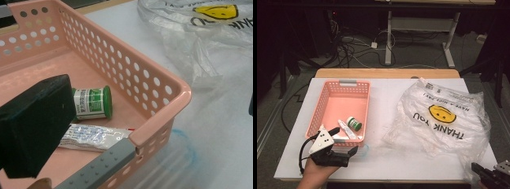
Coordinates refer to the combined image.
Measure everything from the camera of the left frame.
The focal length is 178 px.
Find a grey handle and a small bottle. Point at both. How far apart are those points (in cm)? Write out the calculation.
Grey handle: at (103, 166), depth ≈ 9.5 cm
Small bottle: at (91, 103), depth ≈ 18.9 cm
Gap in the image plane ≈ 4.8 cm
Depth gap = 18.9 − 9.5 = 9.4 cm
Distance = √(gap in the image plane² + depth gap²) = √(4.8² + 9.4²) = 10.6 cm
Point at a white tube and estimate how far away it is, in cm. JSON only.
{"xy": [90, 137], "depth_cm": 18.3}
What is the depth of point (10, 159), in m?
0.055
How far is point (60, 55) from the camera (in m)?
0.303
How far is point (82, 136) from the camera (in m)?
0.183
